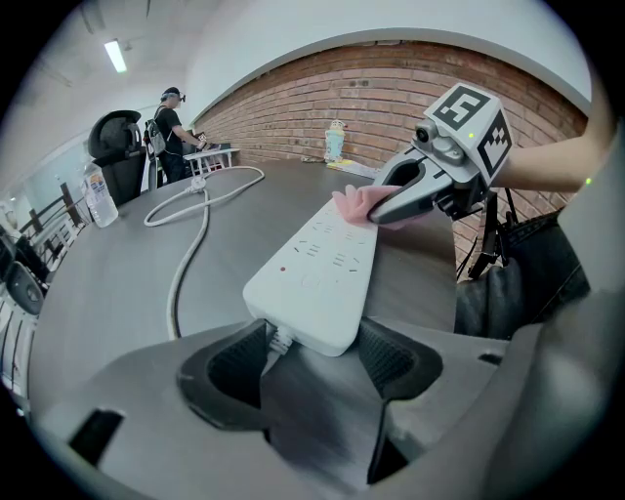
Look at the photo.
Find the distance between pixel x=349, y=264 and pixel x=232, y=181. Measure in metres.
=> approximately 0.442 m
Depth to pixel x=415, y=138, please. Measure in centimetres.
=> approximately 13.9 cm
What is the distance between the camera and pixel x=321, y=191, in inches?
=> approximately 13.9 in
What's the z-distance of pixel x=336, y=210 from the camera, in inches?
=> approximately 8.1 in
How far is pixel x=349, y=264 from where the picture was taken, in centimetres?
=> approximately 12.8 cm
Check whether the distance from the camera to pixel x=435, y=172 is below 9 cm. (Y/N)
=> N
